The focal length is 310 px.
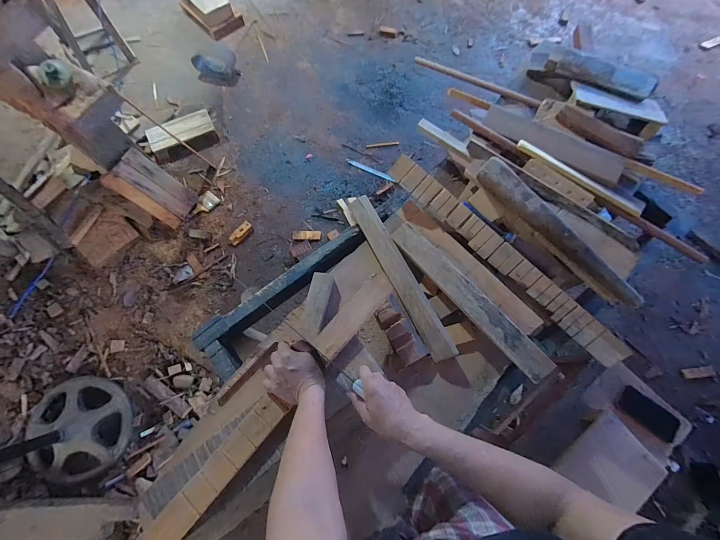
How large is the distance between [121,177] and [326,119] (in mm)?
1022

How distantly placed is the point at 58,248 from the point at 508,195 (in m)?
1.786

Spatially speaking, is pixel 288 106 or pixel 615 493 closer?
pixel 615 493

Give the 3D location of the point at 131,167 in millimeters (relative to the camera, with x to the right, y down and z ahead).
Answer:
(-972, -437, 1330)

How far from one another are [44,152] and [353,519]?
6.778 feet

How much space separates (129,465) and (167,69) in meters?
2.056

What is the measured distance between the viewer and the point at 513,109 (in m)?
0.889

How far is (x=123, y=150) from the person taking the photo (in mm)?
1318

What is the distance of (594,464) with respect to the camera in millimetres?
708

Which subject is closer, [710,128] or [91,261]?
[91,261]

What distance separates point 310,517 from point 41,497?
1.444 m

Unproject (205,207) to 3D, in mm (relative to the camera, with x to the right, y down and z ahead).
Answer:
(-754, -306, 1522)

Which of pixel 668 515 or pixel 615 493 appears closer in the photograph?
pixel 615 493

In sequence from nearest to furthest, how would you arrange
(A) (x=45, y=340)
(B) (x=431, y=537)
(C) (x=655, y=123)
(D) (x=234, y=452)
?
(B) (x=431, y=537)
(D) (x=234, y=452)
(C) (x=655, y=123)
(A) (x=45, y=340)

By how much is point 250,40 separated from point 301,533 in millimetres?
2465

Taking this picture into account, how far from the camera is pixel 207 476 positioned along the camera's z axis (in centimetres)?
50.8

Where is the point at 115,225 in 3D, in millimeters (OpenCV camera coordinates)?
(-1109, -201, 1418)

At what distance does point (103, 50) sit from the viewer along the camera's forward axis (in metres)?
1.874

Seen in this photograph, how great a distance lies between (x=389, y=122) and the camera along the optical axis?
1739 millimetres

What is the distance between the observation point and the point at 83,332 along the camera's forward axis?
131.5cm

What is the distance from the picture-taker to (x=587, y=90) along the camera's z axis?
2.759 ft

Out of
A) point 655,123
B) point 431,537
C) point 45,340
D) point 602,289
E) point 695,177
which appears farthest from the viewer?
point 695,177

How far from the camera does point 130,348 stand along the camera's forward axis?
131.0 centimetres
